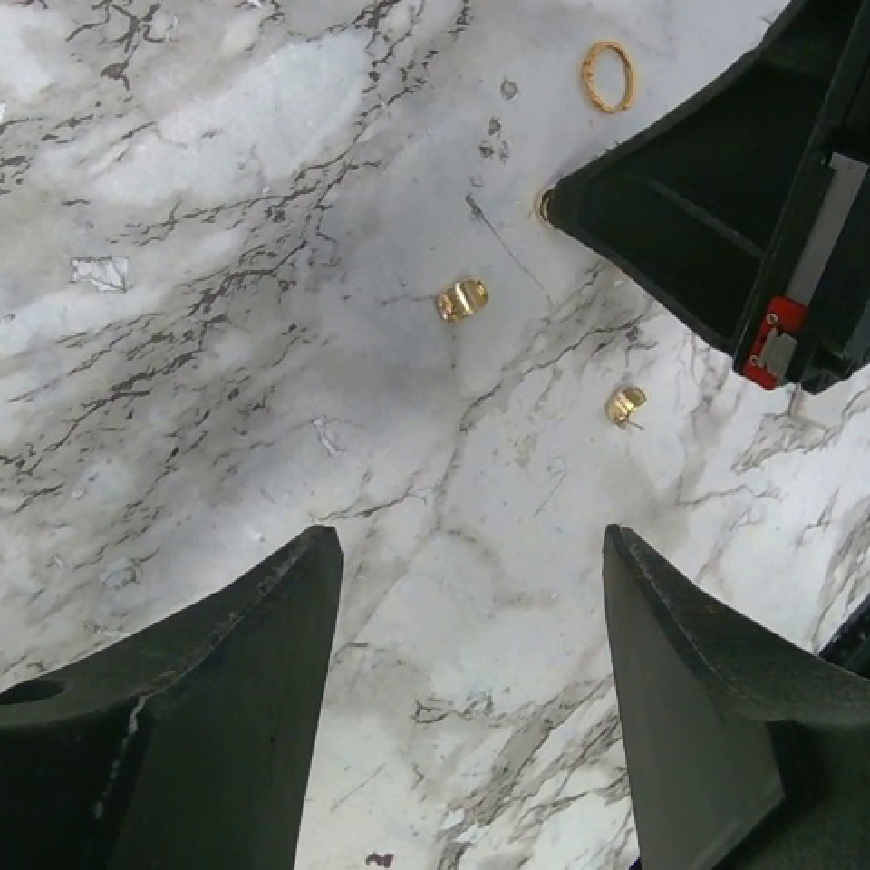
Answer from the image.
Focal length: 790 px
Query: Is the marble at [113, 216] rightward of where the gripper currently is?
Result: nope
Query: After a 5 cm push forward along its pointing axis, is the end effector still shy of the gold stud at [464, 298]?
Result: yep
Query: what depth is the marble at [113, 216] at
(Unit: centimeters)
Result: 17.1 cm
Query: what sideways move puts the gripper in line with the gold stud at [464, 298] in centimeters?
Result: 0.4 cm to the left
